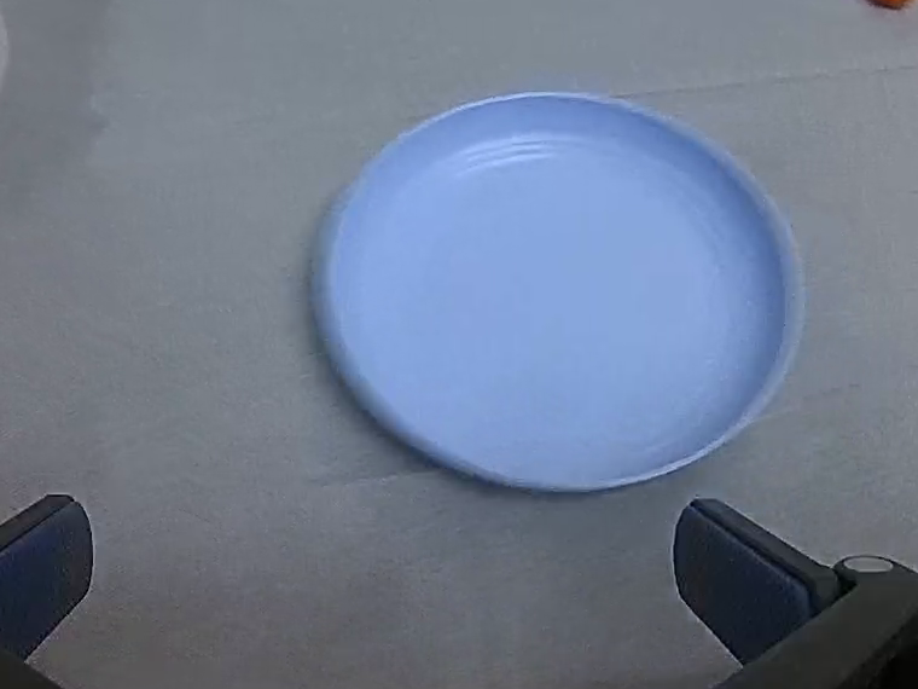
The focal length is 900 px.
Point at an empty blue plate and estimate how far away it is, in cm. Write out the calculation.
Pixel: (556, 293)
Endpoints: (312, 293), (797, 293)
Apparent size = 797 - 312 = 485 px
True size ≈ 20.1 cm
Depth = focal length * true size / apparent size = 900 * 20.1 / 485 = 37.3 cm
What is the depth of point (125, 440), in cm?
32.8
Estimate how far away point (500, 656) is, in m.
0.300
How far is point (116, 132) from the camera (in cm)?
42.7
